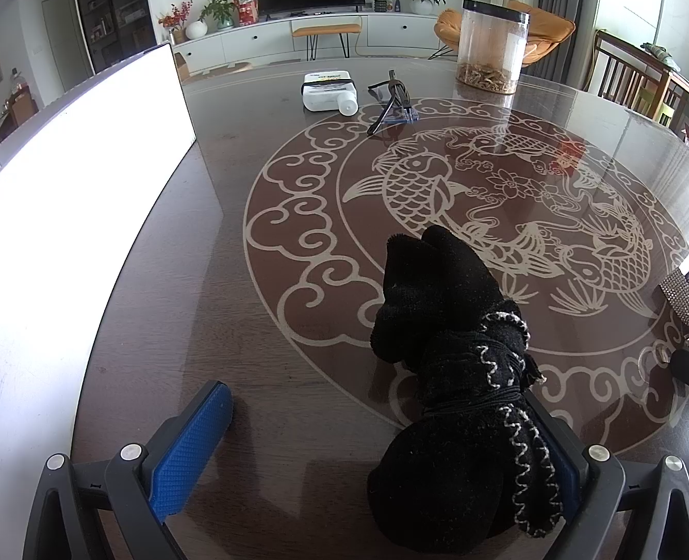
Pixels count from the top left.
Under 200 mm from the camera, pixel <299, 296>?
yes

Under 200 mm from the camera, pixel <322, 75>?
no

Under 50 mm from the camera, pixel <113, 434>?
no

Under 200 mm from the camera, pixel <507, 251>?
yes

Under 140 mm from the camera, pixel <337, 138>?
no

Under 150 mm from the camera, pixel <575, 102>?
no

